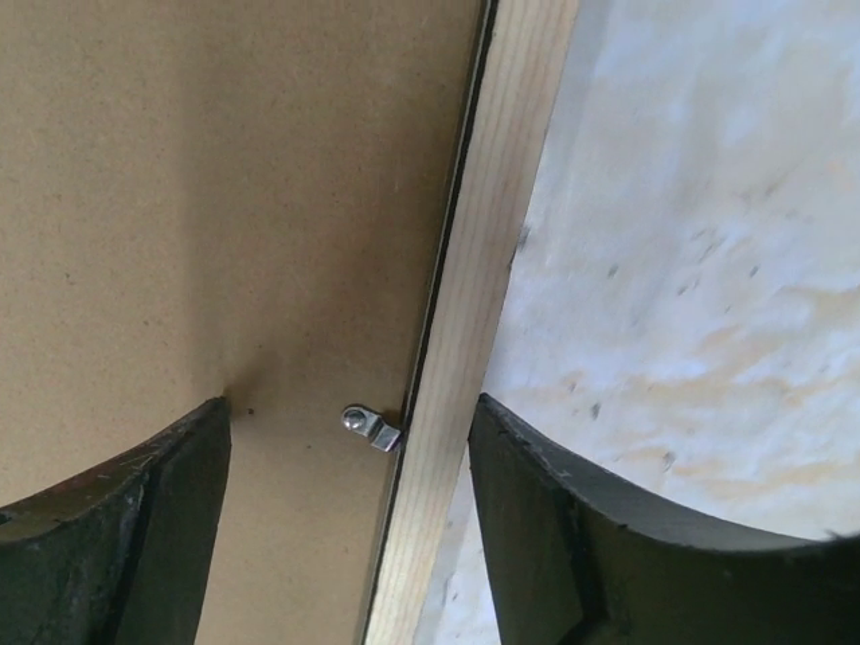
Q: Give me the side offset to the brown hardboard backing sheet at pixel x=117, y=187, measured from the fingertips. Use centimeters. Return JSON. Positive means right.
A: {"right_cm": -5.1}
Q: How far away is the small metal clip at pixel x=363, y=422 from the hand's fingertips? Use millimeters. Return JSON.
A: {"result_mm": 8}
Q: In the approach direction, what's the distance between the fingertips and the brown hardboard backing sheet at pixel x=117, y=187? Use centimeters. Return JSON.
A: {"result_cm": 2.7}
